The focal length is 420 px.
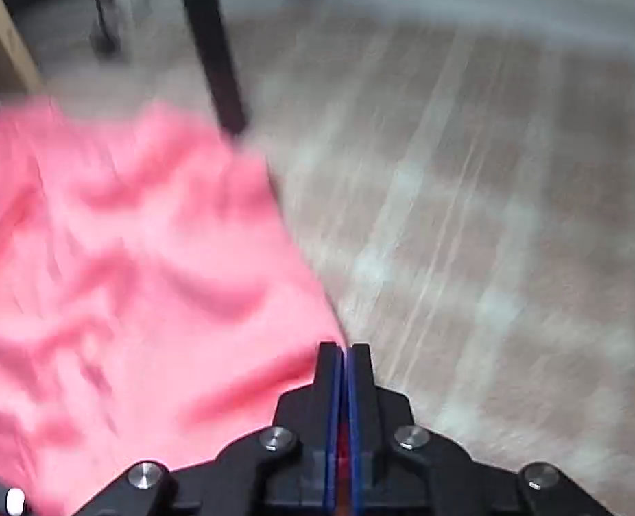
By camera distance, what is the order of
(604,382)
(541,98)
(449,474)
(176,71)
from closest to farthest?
(449,474) < (604,382) < (541,98) < (176,71)

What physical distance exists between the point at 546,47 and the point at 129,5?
0.378 metres

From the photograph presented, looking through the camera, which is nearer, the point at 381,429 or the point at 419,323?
the point at 381,429

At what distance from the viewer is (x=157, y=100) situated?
0.266m

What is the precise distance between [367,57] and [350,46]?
1.7 cm

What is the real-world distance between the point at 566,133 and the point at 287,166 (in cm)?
13.2

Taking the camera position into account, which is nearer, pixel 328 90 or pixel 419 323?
pixel 419 323

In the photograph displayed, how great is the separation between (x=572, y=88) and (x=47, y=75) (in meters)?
0.489

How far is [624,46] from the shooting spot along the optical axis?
16.3 centimetres

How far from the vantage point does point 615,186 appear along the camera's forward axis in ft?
0.467

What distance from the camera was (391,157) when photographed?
7.21 inches

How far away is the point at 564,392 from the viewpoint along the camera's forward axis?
124 millimetres

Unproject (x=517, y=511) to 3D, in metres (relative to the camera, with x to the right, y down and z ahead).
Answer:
(0.035, 0.047, 0.060)

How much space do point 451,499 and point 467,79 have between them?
0.188 meters

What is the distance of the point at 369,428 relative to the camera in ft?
0.279

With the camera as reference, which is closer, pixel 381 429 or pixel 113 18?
pixel 381 429

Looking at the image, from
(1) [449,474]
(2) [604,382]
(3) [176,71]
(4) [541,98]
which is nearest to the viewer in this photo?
(1) [449,474]

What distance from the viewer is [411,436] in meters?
0.081

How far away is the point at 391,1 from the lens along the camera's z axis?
0.229 metres

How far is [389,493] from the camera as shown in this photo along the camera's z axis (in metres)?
0.071

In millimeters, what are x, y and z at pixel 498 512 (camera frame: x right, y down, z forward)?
(32, 46, 61)

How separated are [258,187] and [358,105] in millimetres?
67

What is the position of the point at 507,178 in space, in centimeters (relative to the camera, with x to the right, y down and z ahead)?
(7.9, -3.3, 16.1)
